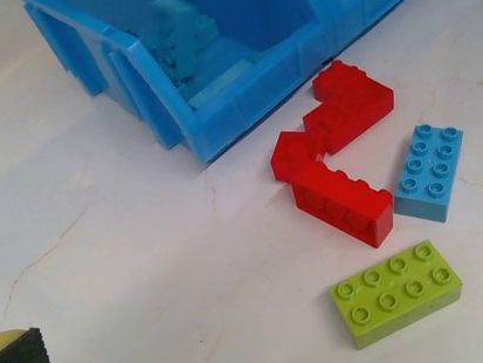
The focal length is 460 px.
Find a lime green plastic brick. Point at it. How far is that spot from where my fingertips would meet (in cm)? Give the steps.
Where the fingertips would meet: at (271, 352), depth ≈ 9.4 cm
Lime green plastic brick: at (398, 293), depth ≈ 24.3 cm
Ahead = object depth - fingertip depth = 24.3 - 9.4 = 14.9 cm
Right of the fingertips ≈ 7.0 cm
Down from the fingertips ≈ 2.5 cm
Distance = √(ahead² + right² + down²) = √(14.9² + 7.0² + 2.5²) = 16.7 cm
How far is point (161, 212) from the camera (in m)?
0.34
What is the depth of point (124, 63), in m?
0.31
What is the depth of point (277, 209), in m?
0.32
